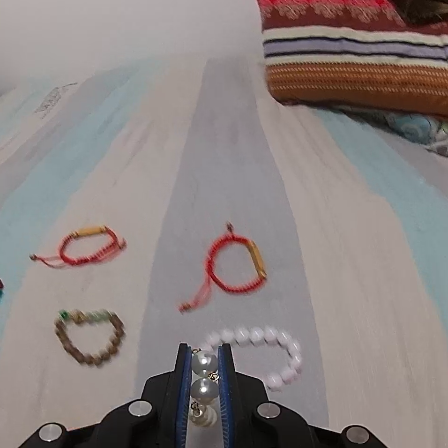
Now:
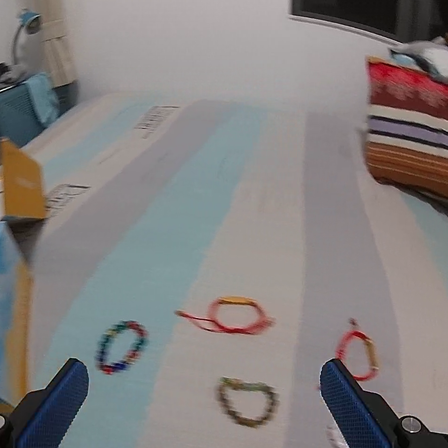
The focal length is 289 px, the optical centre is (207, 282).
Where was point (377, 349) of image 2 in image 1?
[263, 252]
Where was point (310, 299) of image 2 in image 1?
[176, 214]
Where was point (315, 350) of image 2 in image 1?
[178, 266]
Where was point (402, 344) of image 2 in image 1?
[305, 243]
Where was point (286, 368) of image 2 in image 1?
[137, 290]
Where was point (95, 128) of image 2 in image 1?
[0, 122]
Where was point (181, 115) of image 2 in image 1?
[78, 89]
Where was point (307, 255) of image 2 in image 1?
[180, 174]
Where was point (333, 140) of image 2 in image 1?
[233, 76]
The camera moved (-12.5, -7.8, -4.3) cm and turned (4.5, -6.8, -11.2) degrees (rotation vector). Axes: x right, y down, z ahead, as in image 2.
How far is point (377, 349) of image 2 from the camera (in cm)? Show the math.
In image 1: (263, 252)
Lens distortion: too large to triangulate
Depth by eye ≈ 32.0 cm
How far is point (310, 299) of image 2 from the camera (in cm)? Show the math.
In image 1: (176, 214)
Lens distortion: too large to triangulate
Depth by eye ≈ 37.7 cm
